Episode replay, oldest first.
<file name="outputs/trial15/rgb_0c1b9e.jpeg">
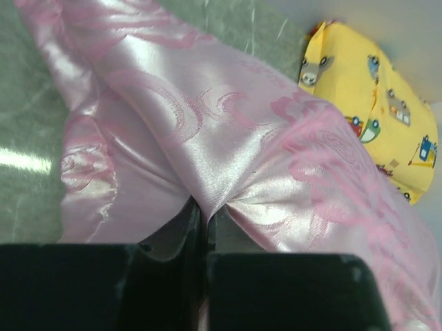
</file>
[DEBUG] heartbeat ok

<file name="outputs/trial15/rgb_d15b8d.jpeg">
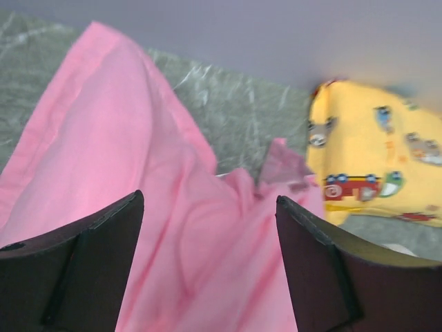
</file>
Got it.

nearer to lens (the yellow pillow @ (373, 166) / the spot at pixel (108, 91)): the spot at pixel (108, 91)
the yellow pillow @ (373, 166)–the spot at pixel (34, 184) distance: 21 inches
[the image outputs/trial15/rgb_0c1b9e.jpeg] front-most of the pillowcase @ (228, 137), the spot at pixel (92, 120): the pillowcase @ (228, 137)
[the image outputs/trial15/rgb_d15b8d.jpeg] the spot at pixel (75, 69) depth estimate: 12 inches
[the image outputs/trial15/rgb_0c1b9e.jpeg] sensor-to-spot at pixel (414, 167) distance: 25 inches
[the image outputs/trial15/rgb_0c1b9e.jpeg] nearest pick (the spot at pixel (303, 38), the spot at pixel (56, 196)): the spot at pixel (56, 196)
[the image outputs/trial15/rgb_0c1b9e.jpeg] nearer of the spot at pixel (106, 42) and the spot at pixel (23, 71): the spot at pixel (106, 42)
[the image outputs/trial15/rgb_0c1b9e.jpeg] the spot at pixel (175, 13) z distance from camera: 16 inches
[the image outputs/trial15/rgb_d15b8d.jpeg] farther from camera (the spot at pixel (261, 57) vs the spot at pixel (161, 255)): the spot at pixel (261, 57)
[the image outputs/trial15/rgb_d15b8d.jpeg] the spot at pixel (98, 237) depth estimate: 4 inches
